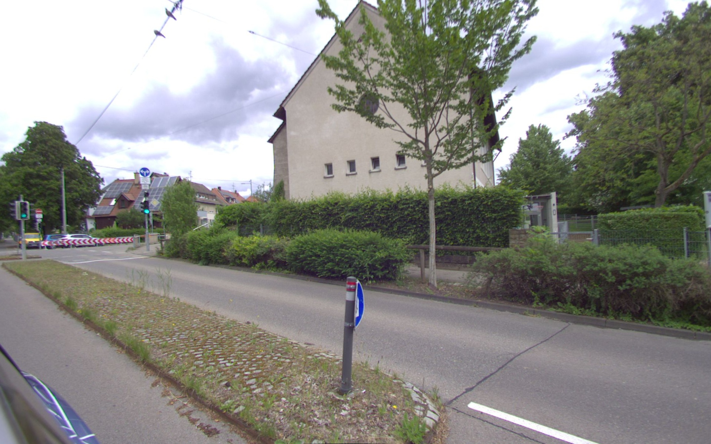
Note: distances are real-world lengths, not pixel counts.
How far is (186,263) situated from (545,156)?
41.8m

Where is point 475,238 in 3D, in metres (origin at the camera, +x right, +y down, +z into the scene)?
(3.78, 0.51, 11.13)

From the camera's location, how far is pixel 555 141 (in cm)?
4491

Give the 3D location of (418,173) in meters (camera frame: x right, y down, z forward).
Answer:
(4.04, -2.69, 21.71)

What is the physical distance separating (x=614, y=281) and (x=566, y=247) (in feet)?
3.50

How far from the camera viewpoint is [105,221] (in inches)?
2032

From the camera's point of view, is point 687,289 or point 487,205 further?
point 487,205

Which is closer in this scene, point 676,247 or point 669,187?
point 676,247

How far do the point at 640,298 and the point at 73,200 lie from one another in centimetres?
6866

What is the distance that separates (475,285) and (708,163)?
25531 mm

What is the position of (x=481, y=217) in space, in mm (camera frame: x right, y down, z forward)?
(3916, -87, 10958)

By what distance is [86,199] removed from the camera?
188 ft

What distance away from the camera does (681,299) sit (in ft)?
16.7

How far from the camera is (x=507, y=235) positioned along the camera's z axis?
1045cm

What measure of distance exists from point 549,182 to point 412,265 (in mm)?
42560

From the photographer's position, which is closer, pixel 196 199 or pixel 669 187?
pixel 196 199

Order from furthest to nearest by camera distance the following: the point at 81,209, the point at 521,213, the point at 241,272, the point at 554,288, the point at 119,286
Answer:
the point at 81,209, the point at 241,272, the point at 521,213, the point at 119,286, the point at 554,288

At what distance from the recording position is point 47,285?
28.8 feet

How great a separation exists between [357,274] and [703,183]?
26.1 metres

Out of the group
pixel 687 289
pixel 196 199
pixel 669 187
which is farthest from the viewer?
pixel 669 187

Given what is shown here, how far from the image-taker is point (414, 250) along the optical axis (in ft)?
29.7

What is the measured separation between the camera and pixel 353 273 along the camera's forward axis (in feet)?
30.5

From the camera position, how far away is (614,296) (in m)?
5.64
